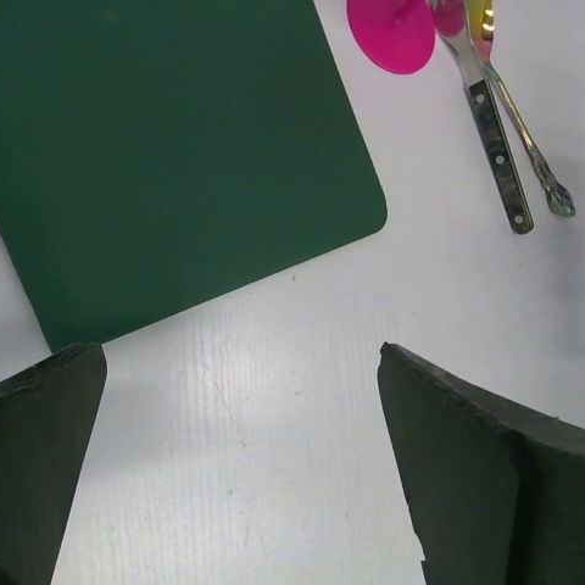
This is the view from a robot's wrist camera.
Query: For alignment with the iridescent utensil handle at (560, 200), is a rightward move of the end effector required?
A. Yes B. No
Result: A
Query: does the dark green placemat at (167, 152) fall within 0.09 m of gripper tips
A. No B. Yes
Result: A
Query: Looking at the image, how far left or right of the fingertips is the knife?
A. left by 0.206 m B. right by 0.206 m
Result: B
Query: how far do I still have to push forward to be even with the knife
A. 0.339 m B. 0.608 m C. 0.106 m D. 0.189 m
Result: D
